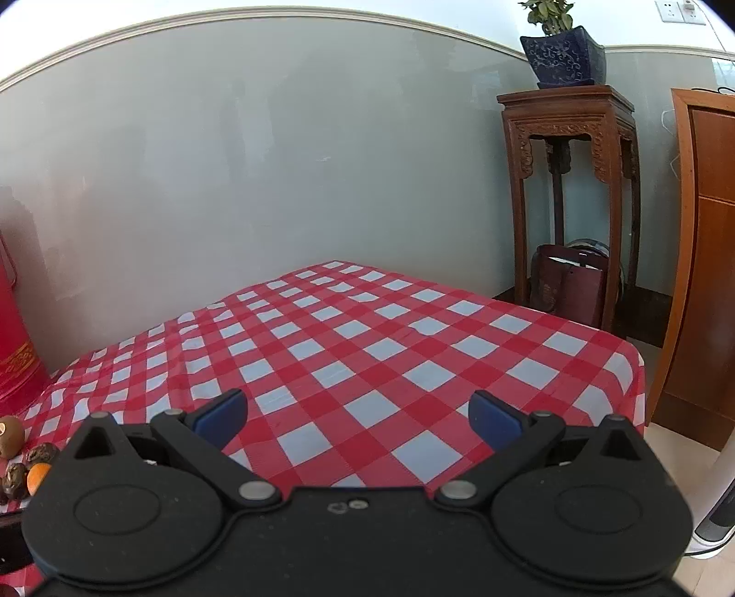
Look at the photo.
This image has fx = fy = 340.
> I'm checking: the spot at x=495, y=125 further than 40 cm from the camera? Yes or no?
Yes.
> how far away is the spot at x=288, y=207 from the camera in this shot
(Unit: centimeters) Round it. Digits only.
60
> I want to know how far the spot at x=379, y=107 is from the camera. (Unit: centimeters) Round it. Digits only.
64
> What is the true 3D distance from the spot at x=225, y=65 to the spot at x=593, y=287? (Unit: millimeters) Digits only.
908
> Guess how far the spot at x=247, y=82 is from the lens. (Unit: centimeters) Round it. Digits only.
49
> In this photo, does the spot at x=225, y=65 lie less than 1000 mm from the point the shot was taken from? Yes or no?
Yes.
